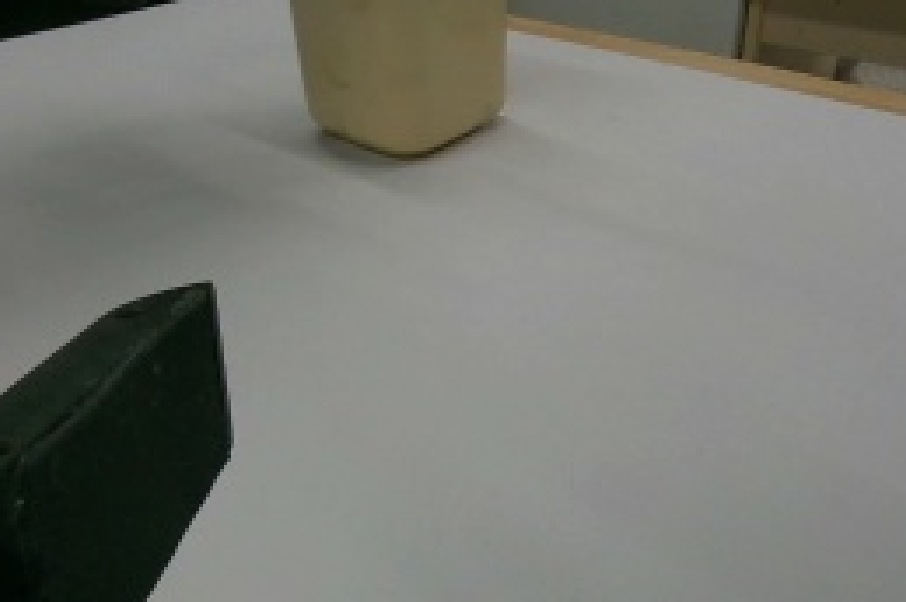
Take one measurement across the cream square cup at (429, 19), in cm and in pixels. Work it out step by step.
True size ≈ 9.9 cm
Edge pixels: (292, 19), (505, 19)
Size in pixels = 505 - 292 = 213 px
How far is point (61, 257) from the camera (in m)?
0.292
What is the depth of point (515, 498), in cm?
19.1
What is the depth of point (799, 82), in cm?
48.1
